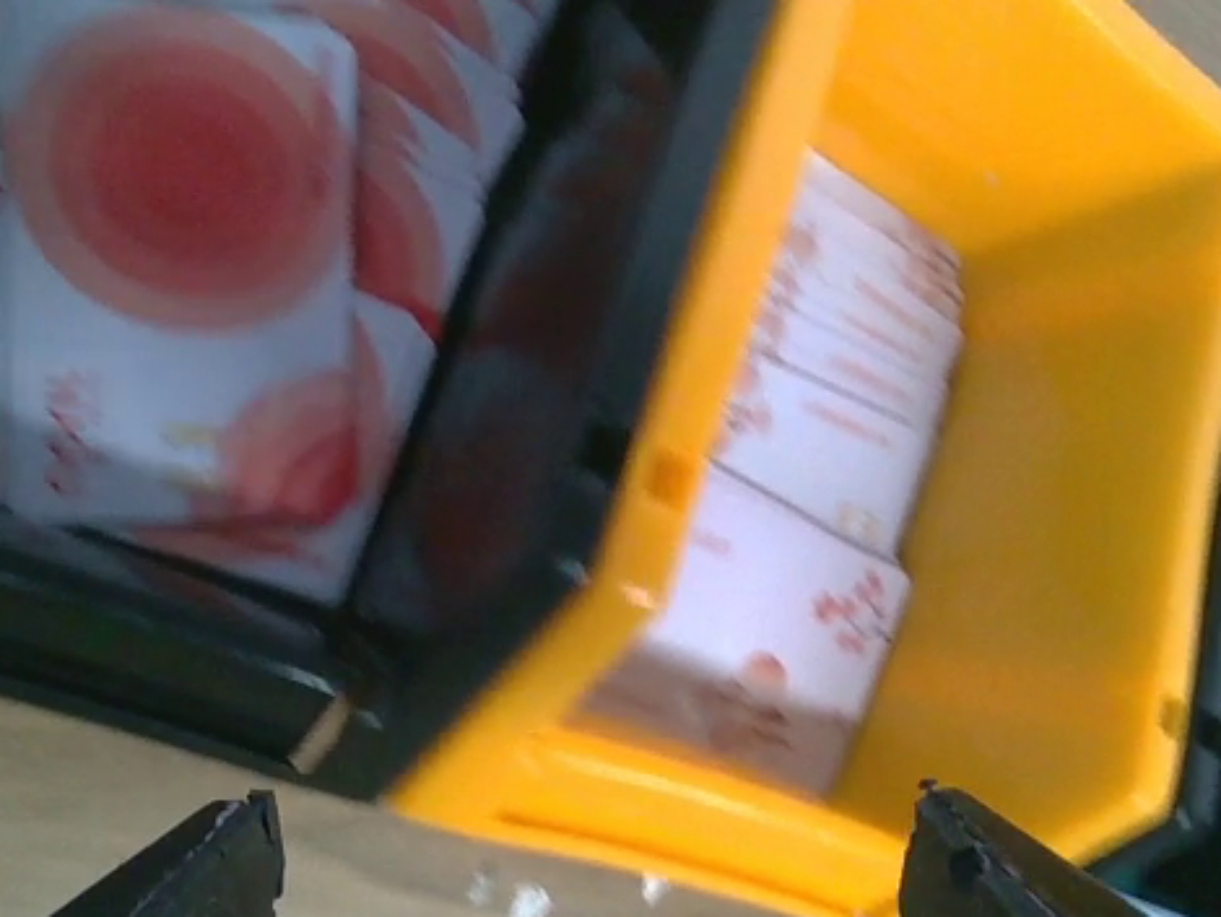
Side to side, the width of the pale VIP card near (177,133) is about 2.1 inches.
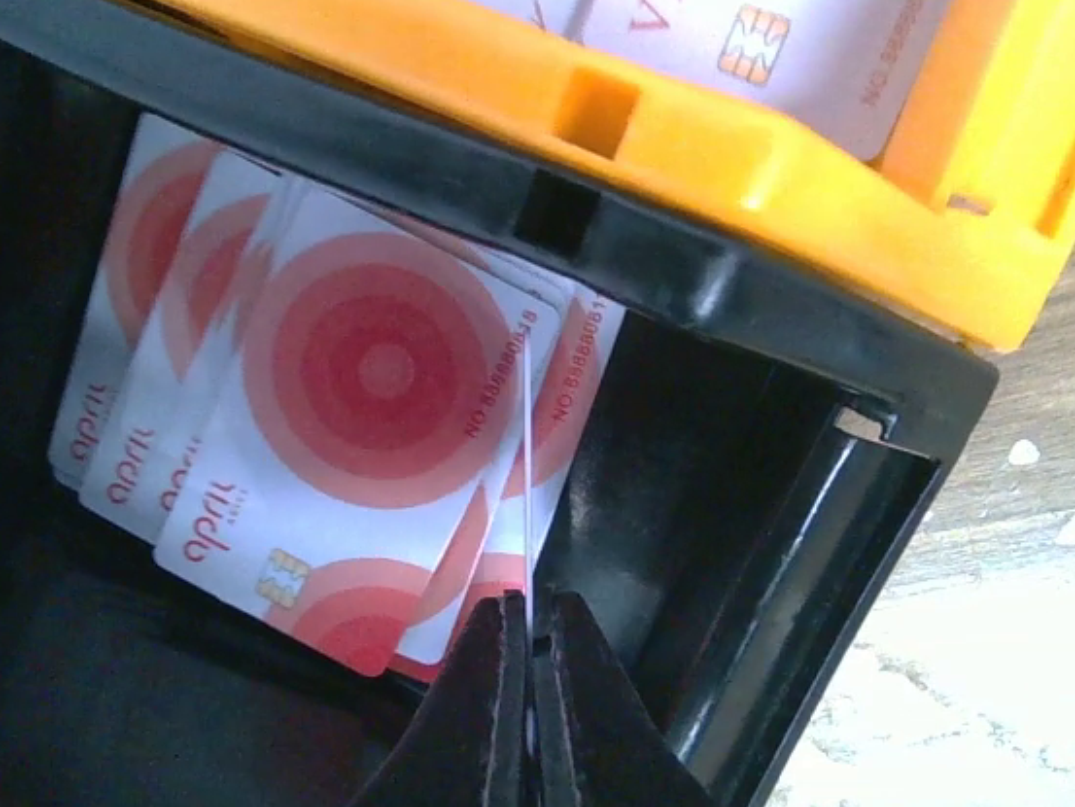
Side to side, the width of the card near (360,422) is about 2.1 inches.
